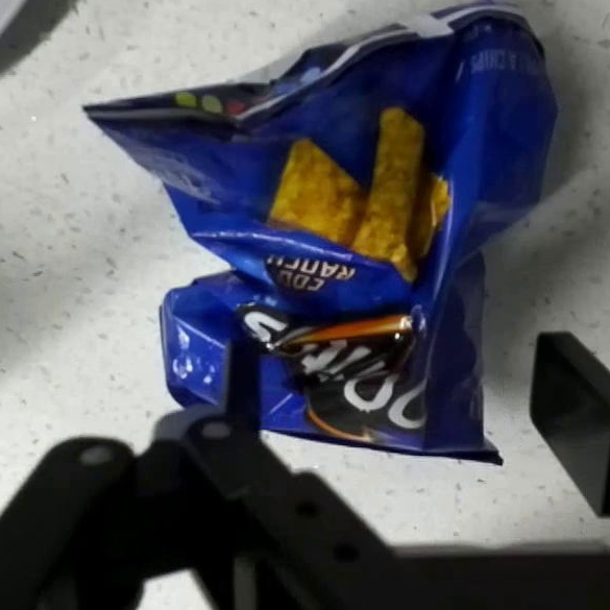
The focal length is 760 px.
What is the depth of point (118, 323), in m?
0.272
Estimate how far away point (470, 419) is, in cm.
21.9
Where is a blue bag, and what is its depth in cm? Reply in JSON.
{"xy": [278, 156], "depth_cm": 16.6}
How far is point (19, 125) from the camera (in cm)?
23.9
